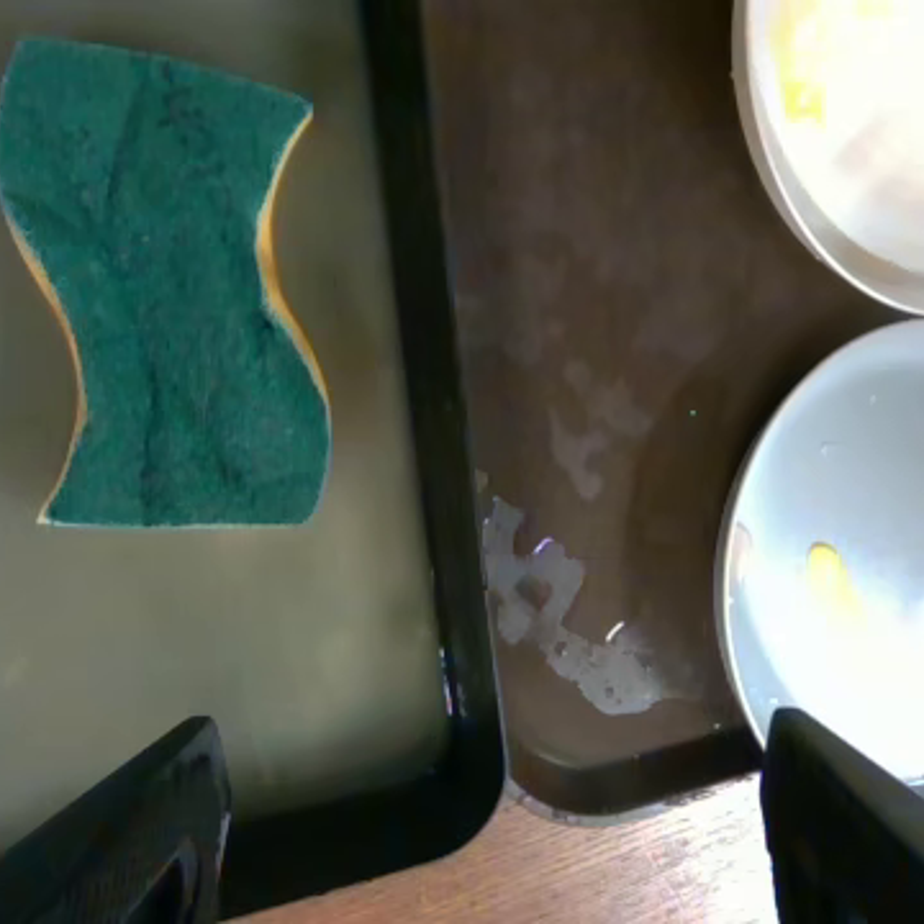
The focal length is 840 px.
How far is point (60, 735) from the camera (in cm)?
22.9
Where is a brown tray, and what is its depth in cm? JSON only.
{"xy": [655, 309], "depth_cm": 27.8}
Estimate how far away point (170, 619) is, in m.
0.236
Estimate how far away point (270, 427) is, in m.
0.214
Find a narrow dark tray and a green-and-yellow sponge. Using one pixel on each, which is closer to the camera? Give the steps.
Narrow dark tray: pixel (306, 850), depth ≈ 24.1 cm
Green-and-yellow sponge: pixel (142, 142), depth ≈ 19.9 cm
Depths: 19.9 < 24.1
Closer: green-and-yellow sponge
